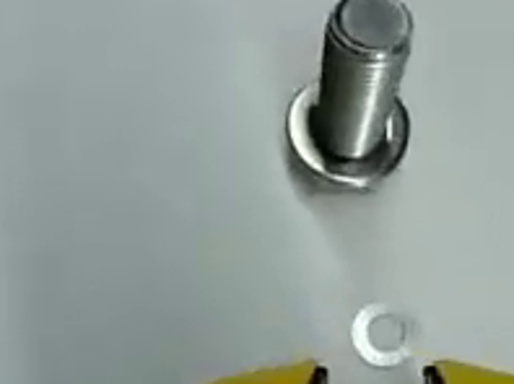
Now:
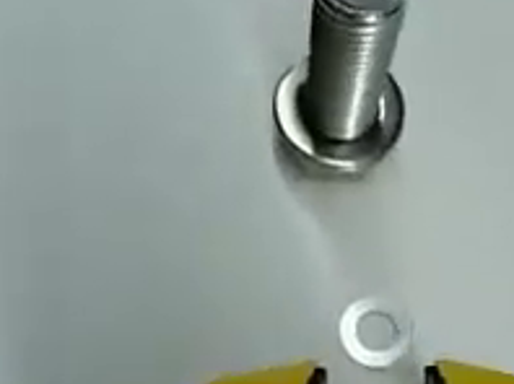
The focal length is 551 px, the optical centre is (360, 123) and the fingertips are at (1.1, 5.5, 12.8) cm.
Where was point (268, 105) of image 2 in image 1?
[279, 123]
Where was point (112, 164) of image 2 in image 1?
[126, 178]
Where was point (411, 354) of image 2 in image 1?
[415, 355]
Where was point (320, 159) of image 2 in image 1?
[330, 176]
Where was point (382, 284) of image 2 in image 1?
[389, 289]
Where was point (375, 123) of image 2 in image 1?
[382, 142]
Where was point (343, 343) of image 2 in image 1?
[355, 346]
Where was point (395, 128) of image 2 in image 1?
[402, 145]
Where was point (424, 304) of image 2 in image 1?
[429, 308]
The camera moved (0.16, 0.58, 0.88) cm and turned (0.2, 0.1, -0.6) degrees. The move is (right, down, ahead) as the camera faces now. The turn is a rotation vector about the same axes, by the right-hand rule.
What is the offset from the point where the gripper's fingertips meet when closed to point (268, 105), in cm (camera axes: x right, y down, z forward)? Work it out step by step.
In image 1: (279, 123)
Lens distortion: small
With the camera's turn undone = (279, 123) rotated by (-0.2, -0.1, 0.6) degrees = (278, 124)
Parallax in y = 124 - 105 = 19 px
Pixels from centre = 124 - 123 = 1 px
Depth = (focal length * move down - pixels from centre * move ahead) / parallax = (551 * 0.58 - 1 * 0.88) / 19 = (319.58 - 0.88) / 19 = 318.7 / 19 = 16.8 cm
Right of the camera = (x - centre x) * depth / focal length = (268 - 360) * 16.8 / 551 = -2.8 cm
Down from the camera = (y - centre y) * depth / focal length = (105 - 123) * 16.8 / 551 = -0.5 cm
From the fingertips = (right, down, depth) - fingertips = (-2.8, -0.5, 16.8) - (1.1, 5.5, 12.8) = (-3.9, -6.0, 4.0) cm
Would closing now pinch that exact spot? no
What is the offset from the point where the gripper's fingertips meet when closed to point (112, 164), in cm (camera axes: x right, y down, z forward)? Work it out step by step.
In image 1: (126, 178)
Lens distortion: too large to triangulate
Estimated depth ~ 15.3 cm
Right of the camera ~ -7.4 cm
Down from the camera ~ 1.2 cm
From the fingertips = (right, down, depth) - fingertips = (-7.4, 1.2, 15.3) - (1.1, 5.5, 12.8) = (-8.5, -4.3, 2.5) cm
Would closing now pinch that exact spot? no
